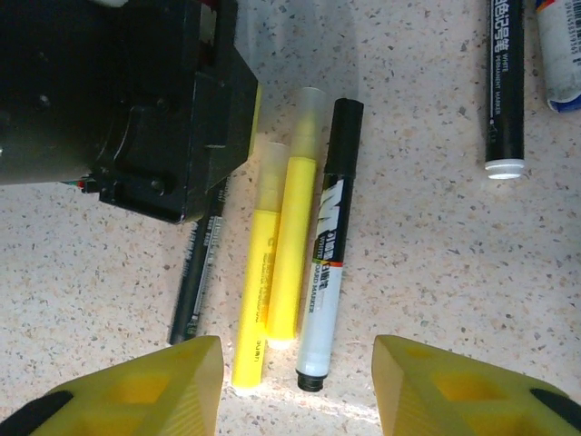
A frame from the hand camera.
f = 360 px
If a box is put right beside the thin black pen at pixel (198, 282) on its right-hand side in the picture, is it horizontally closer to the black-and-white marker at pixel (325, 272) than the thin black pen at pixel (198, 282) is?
yes
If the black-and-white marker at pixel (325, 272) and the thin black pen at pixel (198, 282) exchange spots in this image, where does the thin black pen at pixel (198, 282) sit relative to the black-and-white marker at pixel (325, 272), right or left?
right
